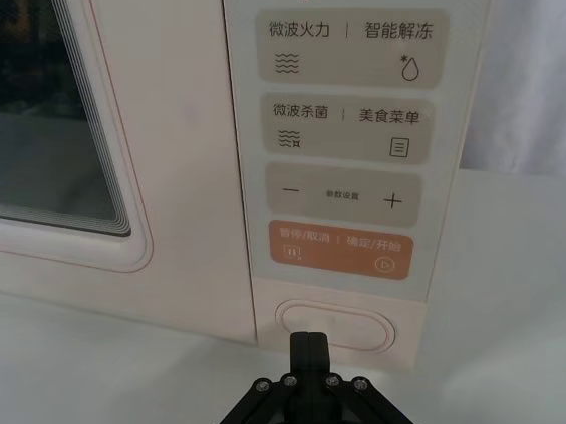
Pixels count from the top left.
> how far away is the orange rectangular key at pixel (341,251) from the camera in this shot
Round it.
Approx. 17 cm.
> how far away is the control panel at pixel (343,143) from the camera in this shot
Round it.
Approx. 14 cm.
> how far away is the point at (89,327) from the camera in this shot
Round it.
Approx. 25 cm.
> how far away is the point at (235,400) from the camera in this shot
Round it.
Approx. 21 cm.
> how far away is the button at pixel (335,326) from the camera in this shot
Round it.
Approx. 19 cm.
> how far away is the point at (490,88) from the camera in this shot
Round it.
Approx. 43 cm.
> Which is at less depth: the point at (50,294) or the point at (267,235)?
The point at (267,235).
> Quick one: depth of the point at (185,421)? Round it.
Approx. 20 cm.
